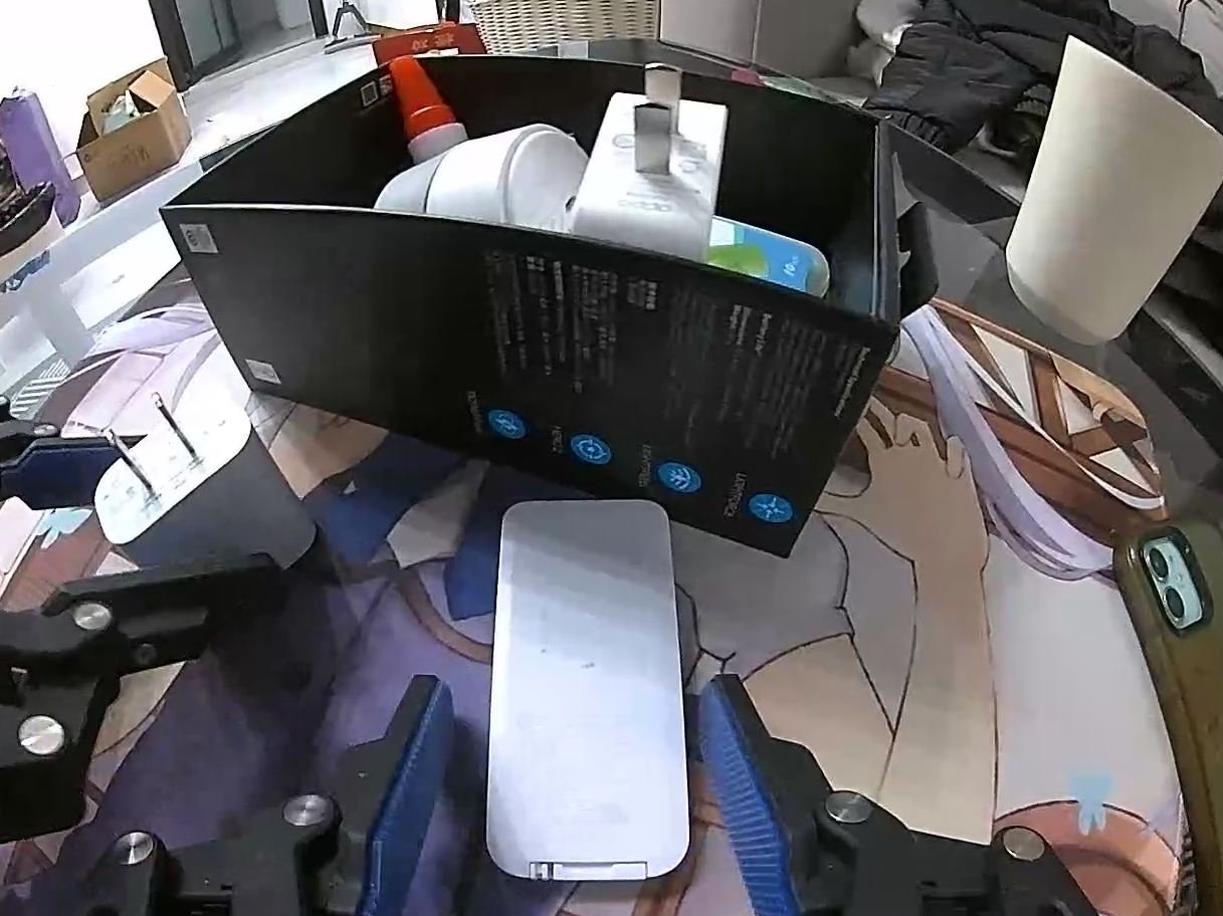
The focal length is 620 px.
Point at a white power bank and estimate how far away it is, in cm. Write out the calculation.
Position in the image: (588, 726)
Edges: (491, 692), (681, 688)
Span in pixels = √((681 − 491)² + (692 − 688)²) = 190 px
True span ≈ 3.9 cm
Distance from the camera = focal length × true span / span in pixels = 620 × 3.9 / 190 = 12.7 cm
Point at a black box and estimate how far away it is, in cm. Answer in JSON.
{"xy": [583, 364], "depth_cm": 11.7}
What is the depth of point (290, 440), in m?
0.17
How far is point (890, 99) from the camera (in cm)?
45.9
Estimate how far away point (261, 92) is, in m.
1.67
